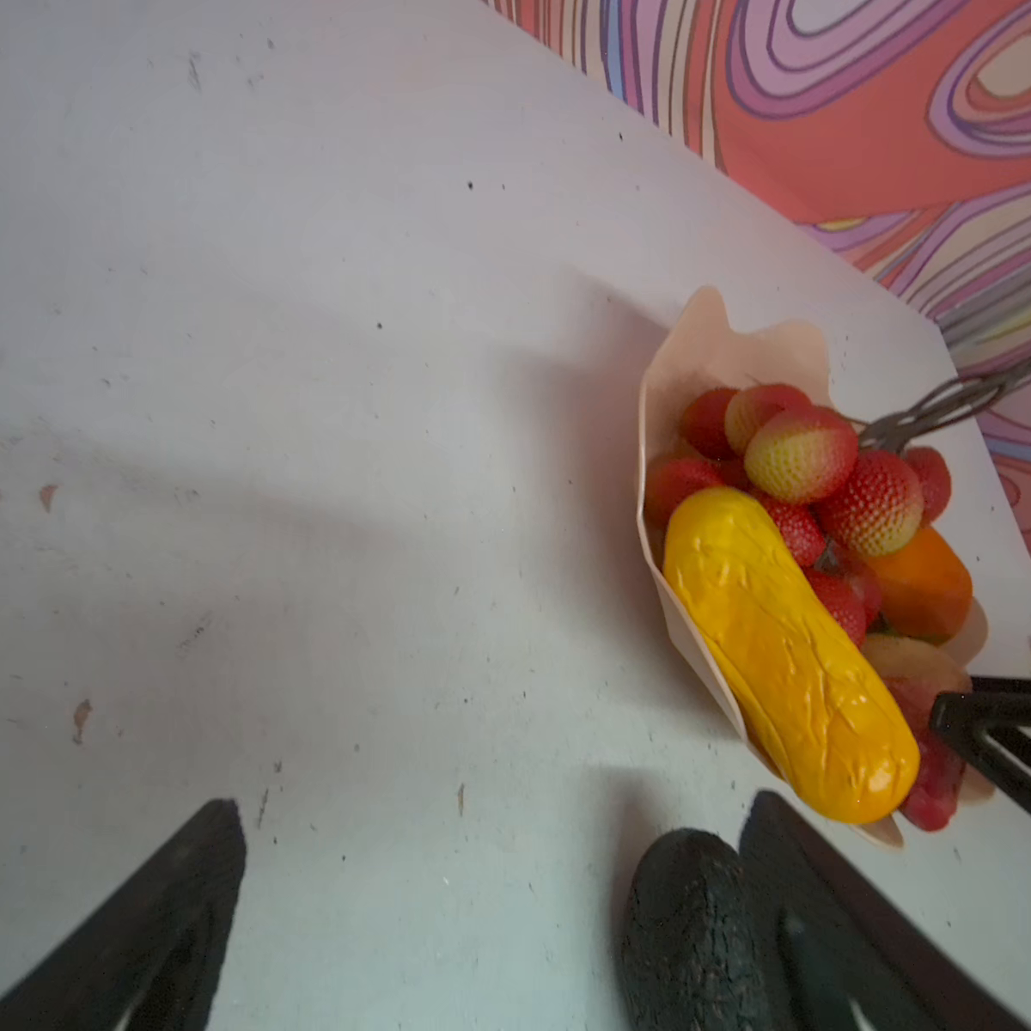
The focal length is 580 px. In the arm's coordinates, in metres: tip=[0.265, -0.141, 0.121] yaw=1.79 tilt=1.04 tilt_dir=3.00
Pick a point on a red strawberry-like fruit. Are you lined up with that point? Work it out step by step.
Red strawberry-like fruit: at (869, 517)
Where the gripper would land if lowered straight down: (289, 833)
Offset right in the image ≈ 0.177 m
Offset up in the image ≈ 0.099 m
Image right, in the arm's axes = (cos(yaw), sin(yaw)) = (cos(1.79), sin(1.79)) = (-0.217, 0.976)
Image up, in the arm's axes = (-sin(yaw), cos(yaw)) = (-0.976, -0.217)
Move = offset right * image right + offset up * image up = 0.177 * (-0.217, 0.976) + 0.099 * (-0.976, -0.217) = (-0.135, 0.151) m
Goal = tip + move = (0.265, -0.141) + (-0.135, 0.151) = (0.130, 0.010) m
Distance to move = sqrt((-0.135)^2 + 0.151^2) = 0.203 m
Lined up (within 0.02 m)? 0.203 >= 0.02, so no
